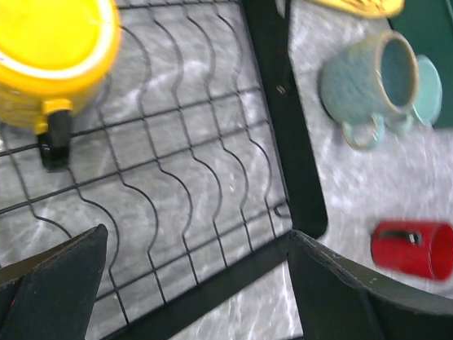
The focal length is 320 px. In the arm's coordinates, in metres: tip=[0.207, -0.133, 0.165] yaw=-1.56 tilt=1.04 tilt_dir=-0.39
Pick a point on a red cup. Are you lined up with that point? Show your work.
Red cup: at (419, 248)
Spot straight below the gripper: (104, 222)
Error right in the image ≈ 0.395 m
Error up in the image ≈ -0.034 m
Image right, in the arm's axes = (cos(yaw), sin(yaw)) = (cos(-1.56), sin(-1.56)) = (0.011, -1.000)
Image up, in the arm's axes = (-sin(yaw), cos(yaw)) = (1.000, 0.011)
Move = error right × image right + error up × image up = 0.395 × (0.011, -1.000) + (-0.034) × (1.000, 0.011) = (-0.030, -0.395) m
New position = tip + move = (0.207, -0.133) + (-0.030, -0.395) = (0.177, -0.528) m
Distance to move = √((-0.030)² + (-0.395)²) = 0.396 m
Lined up (within 0.02 m)? 0.396 ≥ 0.02, so no
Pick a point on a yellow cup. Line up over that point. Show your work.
Yellow cup: at (32, 60)
Spot straight below the gripper: (104, 222)
Error right in the image ≈ -0.068 m
Error up in the image ≈ 0.082 m
Image right, in the arm's axes = (cos(yaw), sin(yaw)) = (cos(-1.56), sin(-1.56)) = (0.011, -1.000)
Image up, in the arm's axes = (-sin(yaw), cos(yaw)) = (1.000, 0.011)
Move = error right × image right + error up × image up = -0.068 × (0.011, -1.000) + 0.082 × (1.000, 0.011) = (0.081, 0.069) m
New position = tip + move = (0.207, -0.133) + (0.081, 0.069) = (0.288, -0.064) m
Distance to move = √(0.081² + 0.069²) = 0.106 m
Lined up before the move (within 0.02 m)? 0.106 ≥ 0.02, so no
